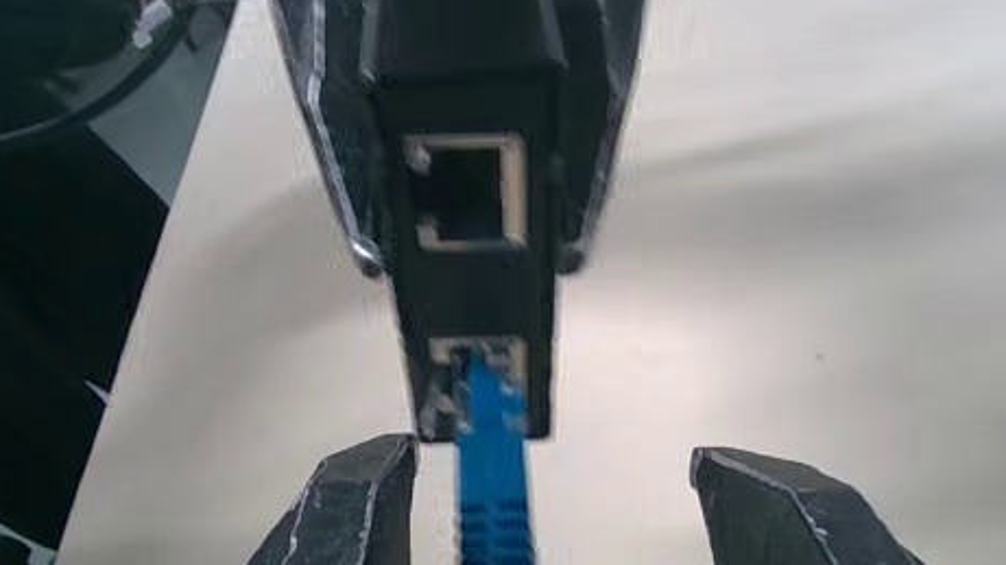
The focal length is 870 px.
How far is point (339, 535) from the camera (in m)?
0.072
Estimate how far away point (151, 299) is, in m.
0.361
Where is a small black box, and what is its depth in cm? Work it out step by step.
Position in the image: (468, 92)
Edges: (382, 159), (559, 159)
Size in the image = 559 − 382 = 177 px
Real size ≈ 1.7 cm
Distance from the camera = focal length × real size / size in the image = 870 × 1.7 / 177 = 8.4 cm
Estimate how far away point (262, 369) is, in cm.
31.8
